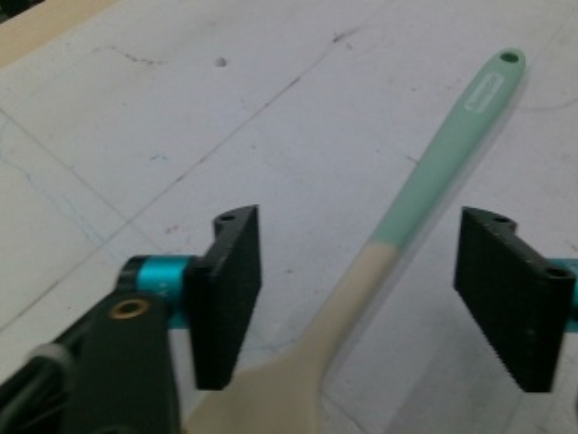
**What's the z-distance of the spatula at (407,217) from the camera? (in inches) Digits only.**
4.8

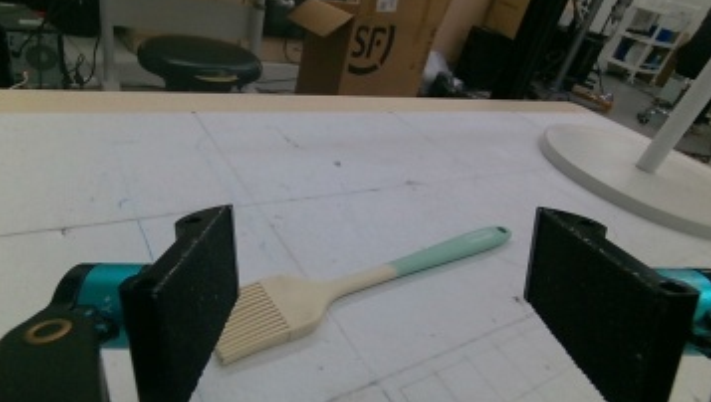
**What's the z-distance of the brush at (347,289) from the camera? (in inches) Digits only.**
8.2

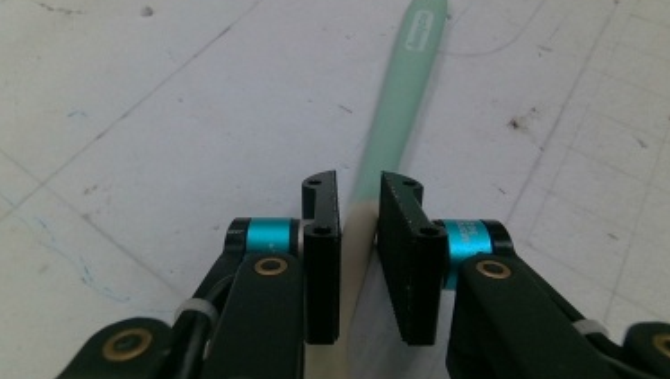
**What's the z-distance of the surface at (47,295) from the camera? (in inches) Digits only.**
4.1

